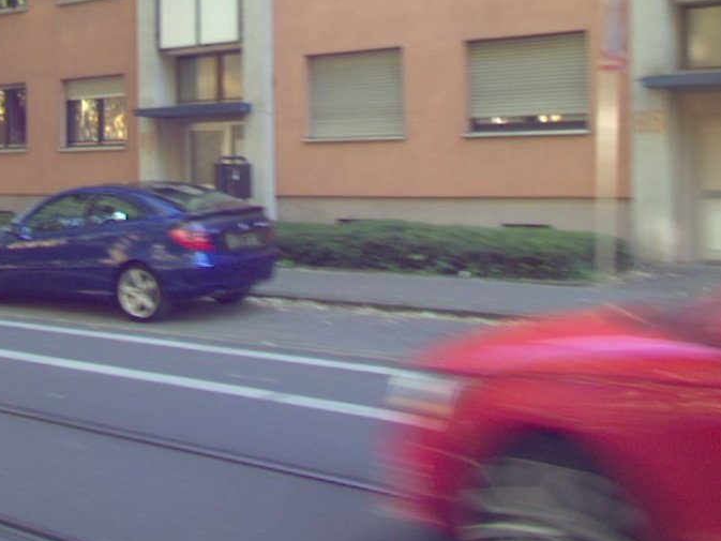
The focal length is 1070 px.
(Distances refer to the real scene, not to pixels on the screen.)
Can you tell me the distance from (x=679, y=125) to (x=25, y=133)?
41.4 ft

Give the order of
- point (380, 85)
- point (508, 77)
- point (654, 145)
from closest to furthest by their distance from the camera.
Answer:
1. point (654, 145)
2. point (508, 77)
3. point (380, 85)

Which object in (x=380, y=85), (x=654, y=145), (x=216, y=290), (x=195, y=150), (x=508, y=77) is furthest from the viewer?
(x=195, y=150)

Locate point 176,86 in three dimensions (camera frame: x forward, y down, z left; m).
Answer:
(19.51, -3.30, 3.38)

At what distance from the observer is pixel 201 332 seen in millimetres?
10407

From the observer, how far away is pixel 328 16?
17.3 meters

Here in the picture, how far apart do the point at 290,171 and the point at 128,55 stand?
14.0 ft

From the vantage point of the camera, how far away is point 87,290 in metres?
11.1

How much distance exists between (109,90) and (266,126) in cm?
405

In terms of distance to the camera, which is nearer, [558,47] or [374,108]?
[558,47]

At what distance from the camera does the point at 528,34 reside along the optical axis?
1575cm

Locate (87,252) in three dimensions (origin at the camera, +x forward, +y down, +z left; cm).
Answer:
(1106, -16, 287)

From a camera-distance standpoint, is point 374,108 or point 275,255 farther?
point 374,108

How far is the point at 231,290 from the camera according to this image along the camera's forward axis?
10.9m

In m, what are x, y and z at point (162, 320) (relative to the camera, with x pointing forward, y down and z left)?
(10.68, 0.50, 1.99)

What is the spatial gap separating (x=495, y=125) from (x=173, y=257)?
7208 mm

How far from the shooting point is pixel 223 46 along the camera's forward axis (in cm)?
1852

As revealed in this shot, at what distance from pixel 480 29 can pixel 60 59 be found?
889 cm

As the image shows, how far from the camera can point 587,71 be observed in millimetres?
15588

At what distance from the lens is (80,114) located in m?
21.0

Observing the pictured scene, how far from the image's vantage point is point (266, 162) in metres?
17.9

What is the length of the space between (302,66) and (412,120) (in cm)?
221
